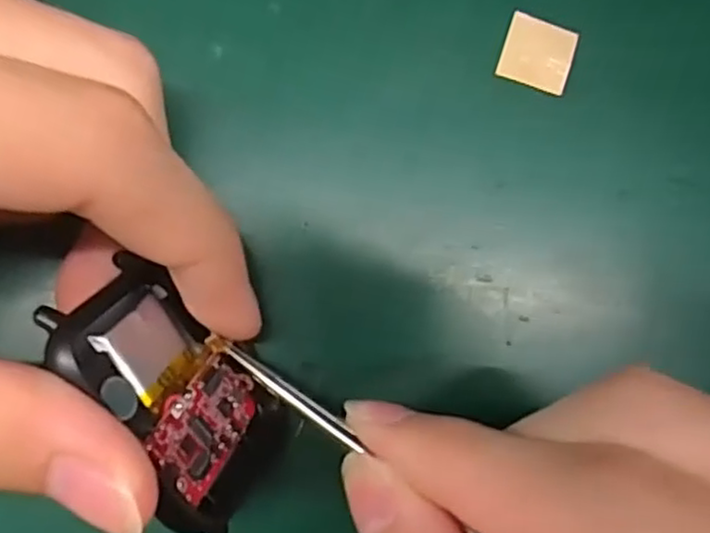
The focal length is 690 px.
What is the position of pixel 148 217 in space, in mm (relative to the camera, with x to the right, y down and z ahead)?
(-31, -7, 103)

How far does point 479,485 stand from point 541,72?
9.4 centimetres

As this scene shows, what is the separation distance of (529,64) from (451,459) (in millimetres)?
91

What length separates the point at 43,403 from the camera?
0.319 feet

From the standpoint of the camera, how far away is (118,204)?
3.90 inches

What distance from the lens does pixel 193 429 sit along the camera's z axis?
0.122 meters

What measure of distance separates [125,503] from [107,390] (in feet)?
0.061

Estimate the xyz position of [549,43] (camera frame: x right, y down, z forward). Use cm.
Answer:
(4.3, -4.9, 15.6)

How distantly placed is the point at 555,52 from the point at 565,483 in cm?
9.9

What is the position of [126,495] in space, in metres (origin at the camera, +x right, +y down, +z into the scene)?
(-0.033, 0.033, 0.099)

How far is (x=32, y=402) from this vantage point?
97 mm

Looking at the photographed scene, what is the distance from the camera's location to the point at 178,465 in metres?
0.116

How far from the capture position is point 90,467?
0.324ft

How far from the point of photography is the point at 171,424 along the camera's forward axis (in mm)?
119

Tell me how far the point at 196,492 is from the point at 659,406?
76 mm

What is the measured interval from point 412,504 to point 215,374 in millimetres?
45

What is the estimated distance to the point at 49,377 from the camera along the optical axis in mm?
100

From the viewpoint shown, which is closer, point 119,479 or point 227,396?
point 119,479

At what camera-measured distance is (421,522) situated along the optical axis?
0.110 metres
